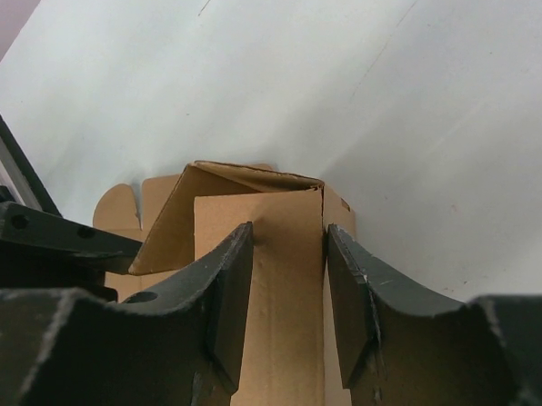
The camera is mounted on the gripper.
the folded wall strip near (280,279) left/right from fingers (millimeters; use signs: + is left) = 3
